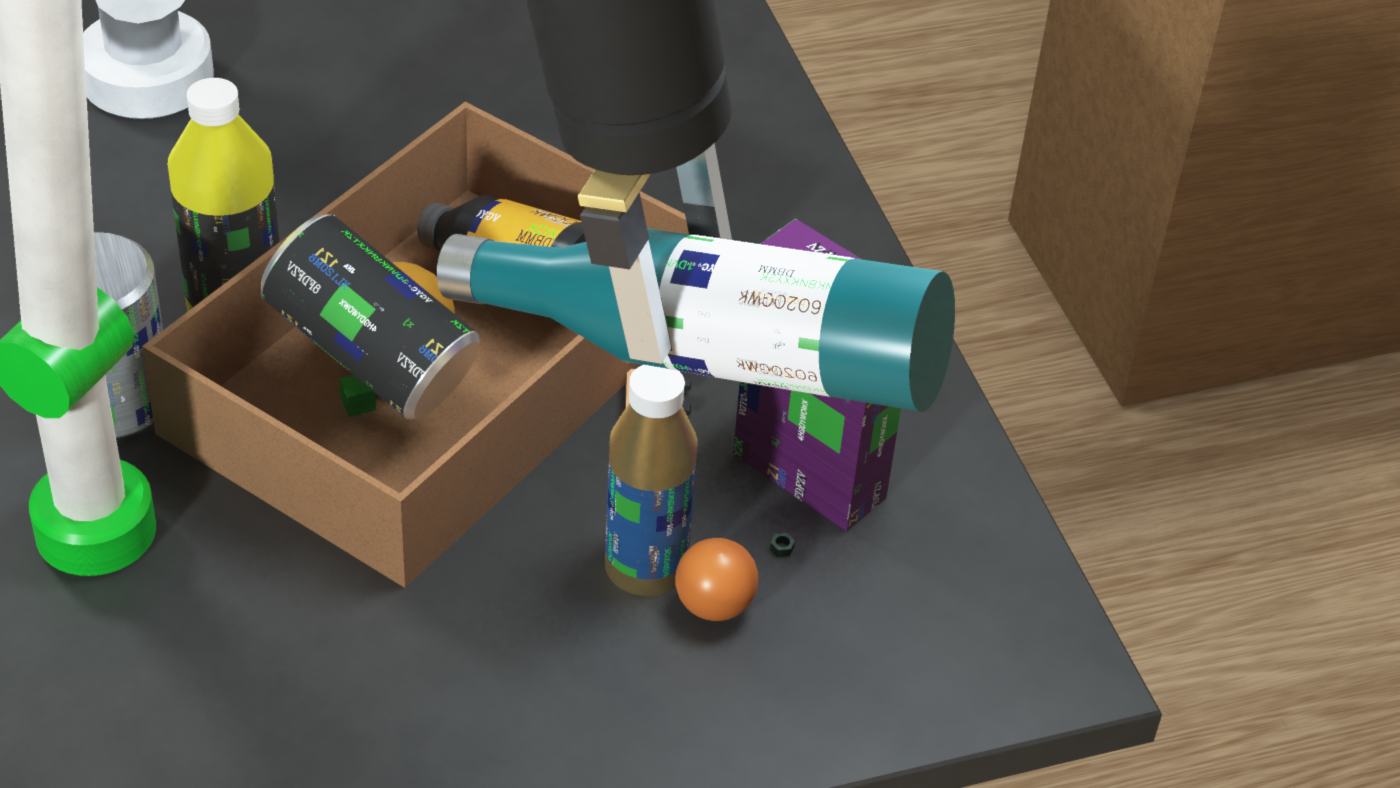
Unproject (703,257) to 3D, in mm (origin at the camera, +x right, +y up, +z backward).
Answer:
(2, 59, -1031)

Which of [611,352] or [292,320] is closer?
[611,352]

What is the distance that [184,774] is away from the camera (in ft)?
4.268

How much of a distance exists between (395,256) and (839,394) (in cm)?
64.2

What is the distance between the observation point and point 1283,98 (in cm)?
220.1

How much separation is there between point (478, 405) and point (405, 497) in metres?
0.164

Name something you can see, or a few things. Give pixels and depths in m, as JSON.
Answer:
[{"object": "can", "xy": [369, 316], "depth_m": 1.398}]

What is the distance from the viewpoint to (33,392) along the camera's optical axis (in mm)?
1295

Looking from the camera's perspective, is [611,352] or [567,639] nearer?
[611,352]

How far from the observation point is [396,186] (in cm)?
157.0

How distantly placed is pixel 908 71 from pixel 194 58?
1.302 meters

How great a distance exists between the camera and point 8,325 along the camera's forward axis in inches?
60.48

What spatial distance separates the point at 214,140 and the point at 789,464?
0.398 m

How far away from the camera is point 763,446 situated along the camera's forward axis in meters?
1.463

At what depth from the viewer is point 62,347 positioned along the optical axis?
4.194ft

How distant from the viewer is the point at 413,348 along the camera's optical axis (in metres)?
1.393

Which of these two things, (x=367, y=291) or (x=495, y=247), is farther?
(x=367, y=291)

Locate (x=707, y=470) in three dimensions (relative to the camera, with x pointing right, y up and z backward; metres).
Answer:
(0.005, -0.047, -1.480)
